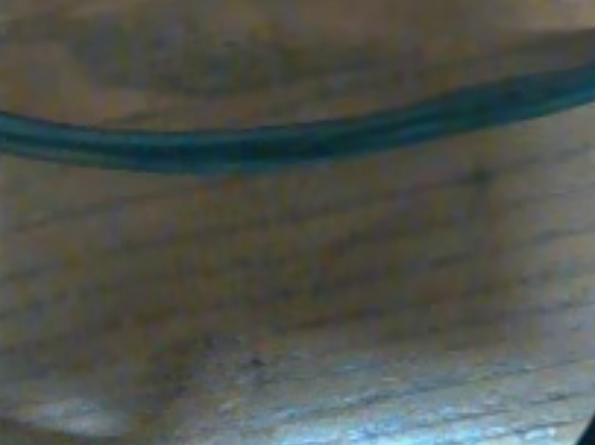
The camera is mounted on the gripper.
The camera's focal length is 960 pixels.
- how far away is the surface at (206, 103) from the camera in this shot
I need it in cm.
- about 12.4 centimetres
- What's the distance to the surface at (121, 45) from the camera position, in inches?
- about 4.8 inches
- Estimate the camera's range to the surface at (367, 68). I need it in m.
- about 0.123 metres
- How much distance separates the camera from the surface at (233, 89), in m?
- about 0.123 metres
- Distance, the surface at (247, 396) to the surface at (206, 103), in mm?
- about 39 millimetres
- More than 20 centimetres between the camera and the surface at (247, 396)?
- no
